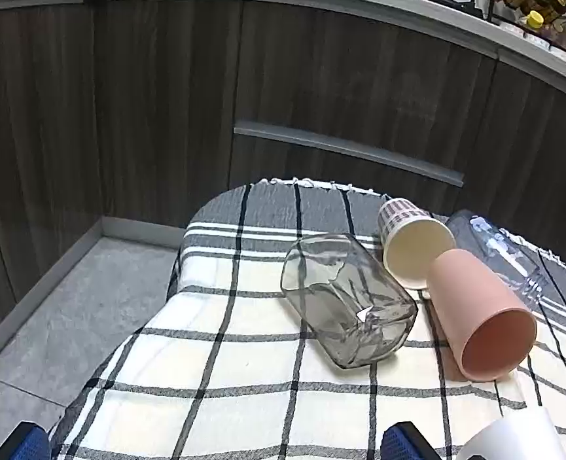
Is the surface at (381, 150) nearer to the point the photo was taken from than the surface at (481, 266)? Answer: Nope.
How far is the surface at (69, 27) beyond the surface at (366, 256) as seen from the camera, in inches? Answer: About 18.3 in.
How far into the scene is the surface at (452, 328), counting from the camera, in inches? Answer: About 11.5 in.
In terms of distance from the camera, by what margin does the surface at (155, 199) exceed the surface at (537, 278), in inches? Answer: About 30.2 in.
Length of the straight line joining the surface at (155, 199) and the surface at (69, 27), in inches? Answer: About 21.5 in.
